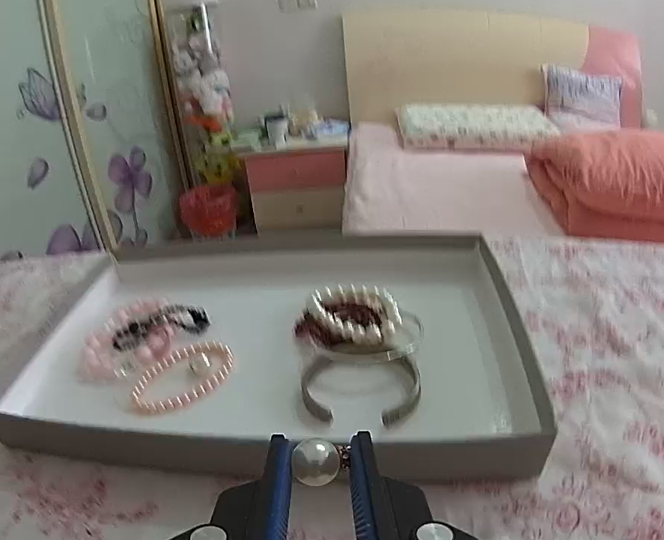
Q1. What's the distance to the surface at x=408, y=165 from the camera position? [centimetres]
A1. approximately 157.5 cm

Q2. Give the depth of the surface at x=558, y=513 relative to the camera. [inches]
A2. approximately 6.8 in

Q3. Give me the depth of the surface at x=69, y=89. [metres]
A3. approximately 1.316 m

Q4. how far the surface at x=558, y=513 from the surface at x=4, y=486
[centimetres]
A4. approximately 30.4 cm

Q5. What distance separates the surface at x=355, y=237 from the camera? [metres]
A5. approximately 0.367 m

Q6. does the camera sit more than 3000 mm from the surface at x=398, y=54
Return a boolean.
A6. false

